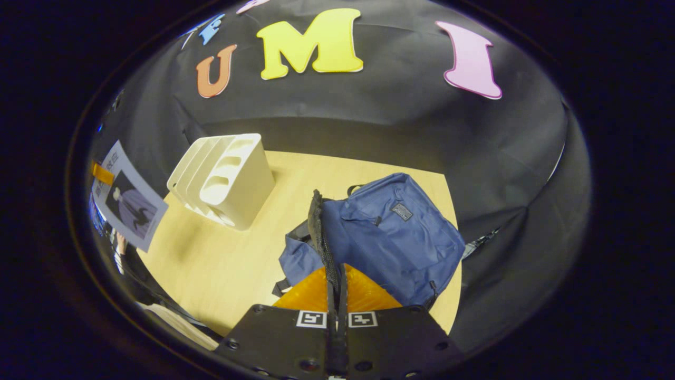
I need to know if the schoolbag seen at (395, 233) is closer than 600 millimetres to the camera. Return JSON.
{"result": true}
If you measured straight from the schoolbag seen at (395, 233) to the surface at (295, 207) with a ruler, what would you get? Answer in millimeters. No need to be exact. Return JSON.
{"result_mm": 274}
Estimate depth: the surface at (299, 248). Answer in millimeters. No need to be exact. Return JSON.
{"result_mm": 317}
